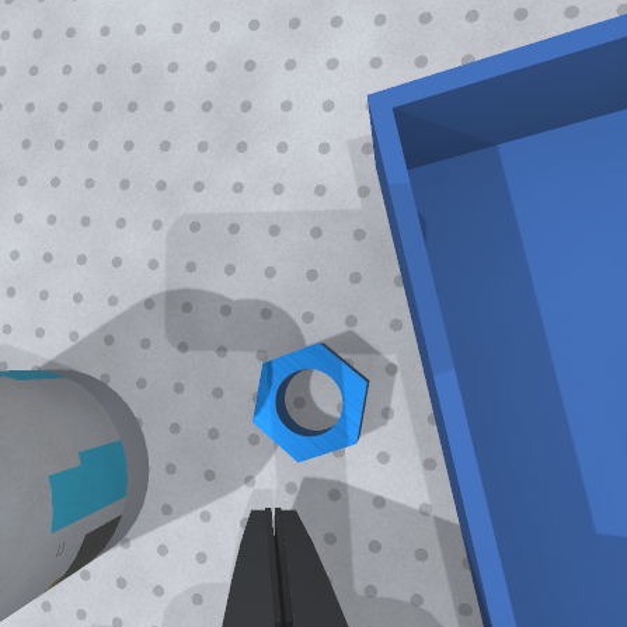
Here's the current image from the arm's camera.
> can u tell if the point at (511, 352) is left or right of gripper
For the point at (511, 352), it's right.
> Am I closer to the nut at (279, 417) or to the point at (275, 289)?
The nut at (279, 417).
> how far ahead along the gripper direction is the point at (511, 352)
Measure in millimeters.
18 millimetres more.
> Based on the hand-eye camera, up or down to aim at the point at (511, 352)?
Should be up.
